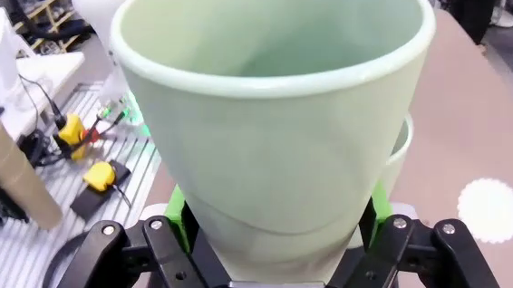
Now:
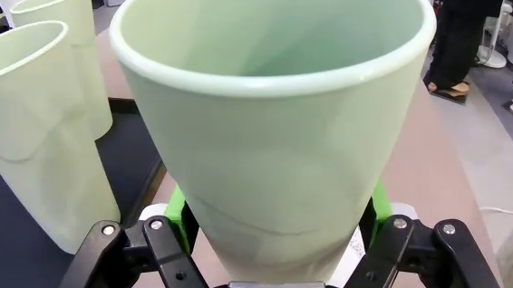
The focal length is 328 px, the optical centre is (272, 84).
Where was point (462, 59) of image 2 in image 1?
[478, 25]
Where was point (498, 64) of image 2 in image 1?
[508, 24]
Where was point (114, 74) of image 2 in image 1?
hidden
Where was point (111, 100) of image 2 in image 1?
hidden
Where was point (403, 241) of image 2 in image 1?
on the gripper
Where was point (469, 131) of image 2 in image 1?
[490, 90]
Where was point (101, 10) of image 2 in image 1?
hidden
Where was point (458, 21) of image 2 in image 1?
out of view
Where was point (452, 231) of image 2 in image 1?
on the gripper
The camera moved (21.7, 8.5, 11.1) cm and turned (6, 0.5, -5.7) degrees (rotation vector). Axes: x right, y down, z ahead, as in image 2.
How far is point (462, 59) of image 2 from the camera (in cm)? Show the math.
Same point in image 1: (478, 25)
Lens distortion: too large to triangulate
Depth ≈ 181.8 cm
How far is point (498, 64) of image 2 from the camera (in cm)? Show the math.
Same point in image 1: (508, 24)
Lens distortion: too large to triangulate
Depth ≈ 224.7 cm
